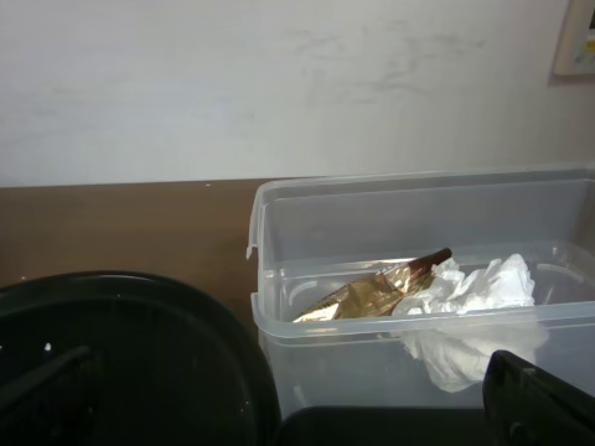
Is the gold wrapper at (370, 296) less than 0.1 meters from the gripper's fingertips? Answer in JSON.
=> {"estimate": false}
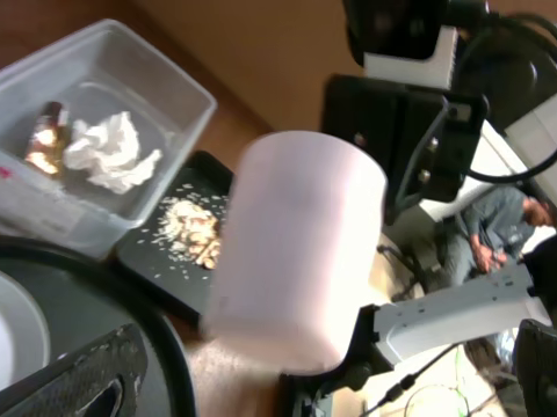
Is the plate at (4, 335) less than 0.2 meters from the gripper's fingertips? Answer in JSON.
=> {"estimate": false}
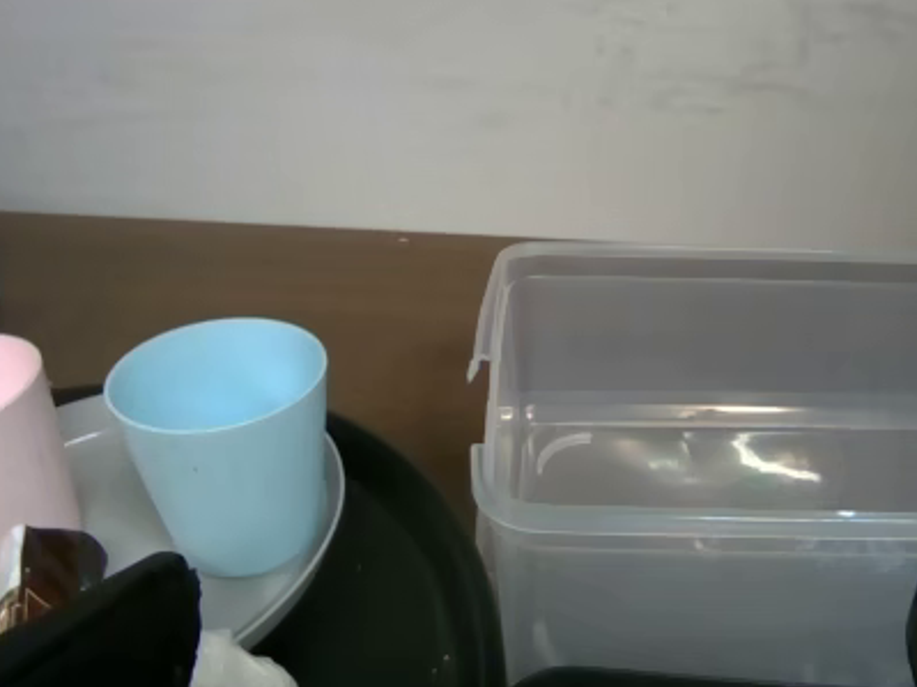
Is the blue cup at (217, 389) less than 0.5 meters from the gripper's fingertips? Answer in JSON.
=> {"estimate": true}
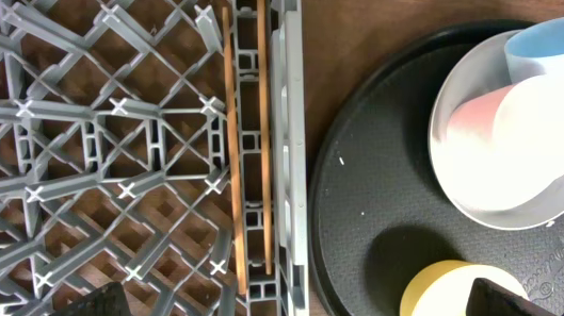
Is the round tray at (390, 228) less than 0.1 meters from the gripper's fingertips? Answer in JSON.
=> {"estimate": false}
